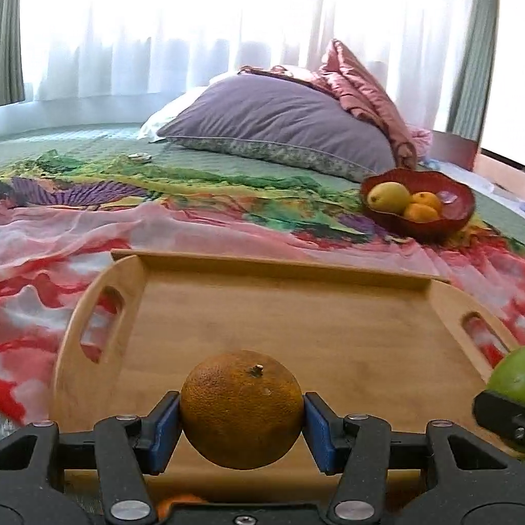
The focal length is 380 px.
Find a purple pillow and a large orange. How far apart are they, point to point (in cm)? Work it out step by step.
Purple pillow: at (262, 117), depth ≈ 94.9 cm
Large orange: at (242, 403), depth ≈ 12.8 cm
Difference across the image ≈ 55.1 cm
Depth difference = 94.9 − 12.8 = 82.1 cm
Straight-line distance = √(difference across the image² + depth difference²) = √(55.1² + 82.1²) = 98.9 cm
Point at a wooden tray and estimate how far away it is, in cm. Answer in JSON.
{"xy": [381, 343], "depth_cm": 31.5}
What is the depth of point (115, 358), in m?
0.26
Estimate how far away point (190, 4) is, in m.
1.25
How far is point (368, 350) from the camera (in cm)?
30.5
